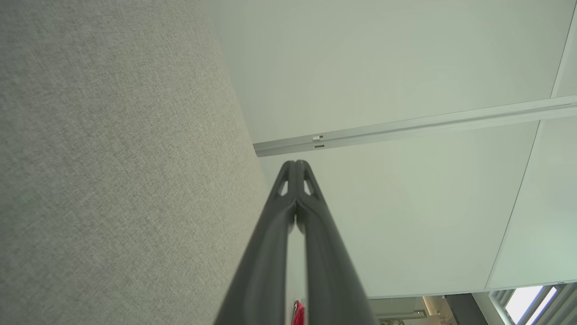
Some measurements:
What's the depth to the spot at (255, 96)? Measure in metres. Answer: 0.739 m or so.
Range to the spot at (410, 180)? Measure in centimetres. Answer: 85.9 cm or so.
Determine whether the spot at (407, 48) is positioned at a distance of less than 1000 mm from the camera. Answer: yes
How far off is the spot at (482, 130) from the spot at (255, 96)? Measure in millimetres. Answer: My estimate is 783 mm.
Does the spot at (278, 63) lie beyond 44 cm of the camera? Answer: yes
